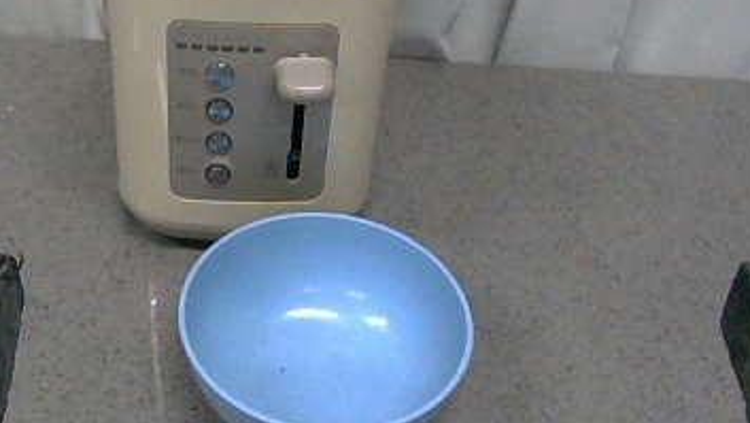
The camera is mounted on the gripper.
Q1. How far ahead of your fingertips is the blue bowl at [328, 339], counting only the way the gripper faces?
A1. 25.3 cm

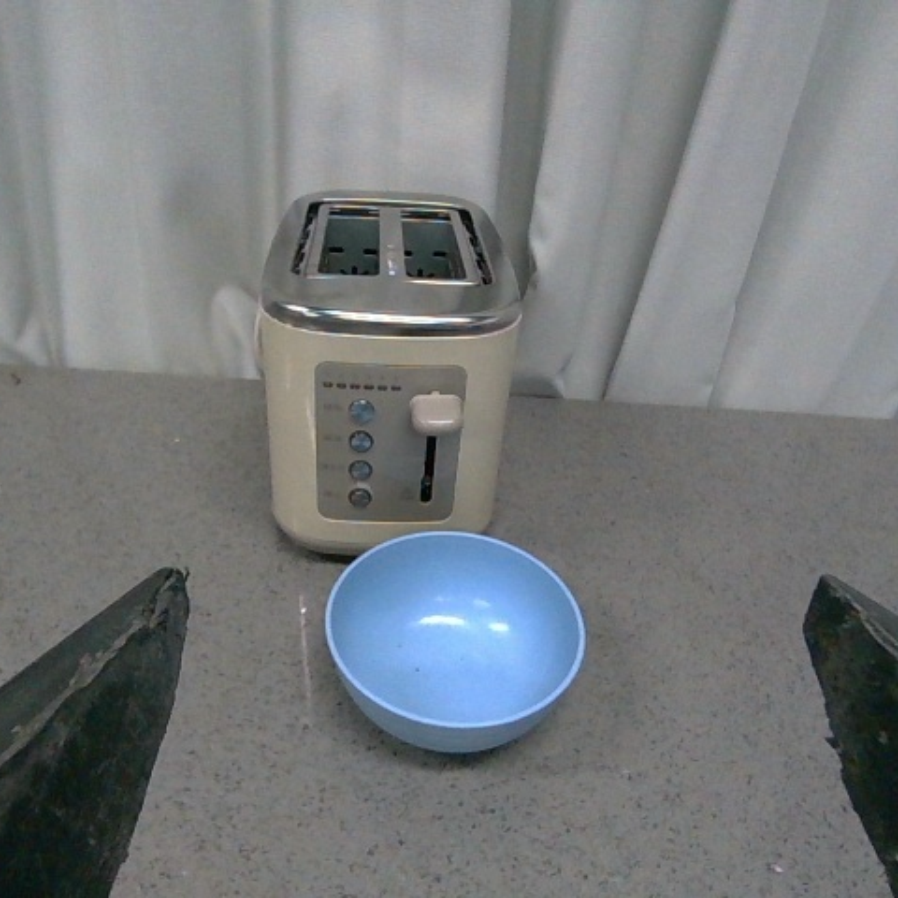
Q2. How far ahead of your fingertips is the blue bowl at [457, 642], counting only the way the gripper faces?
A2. 25.3 cm

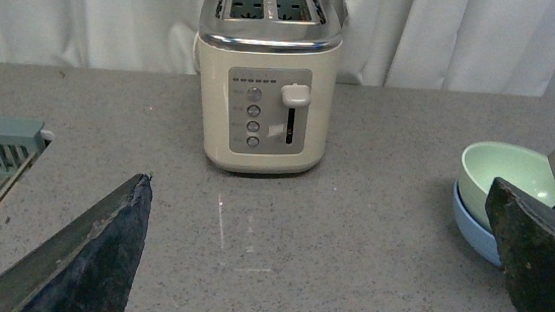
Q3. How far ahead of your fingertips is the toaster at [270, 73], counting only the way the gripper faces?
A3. 29.2 cm

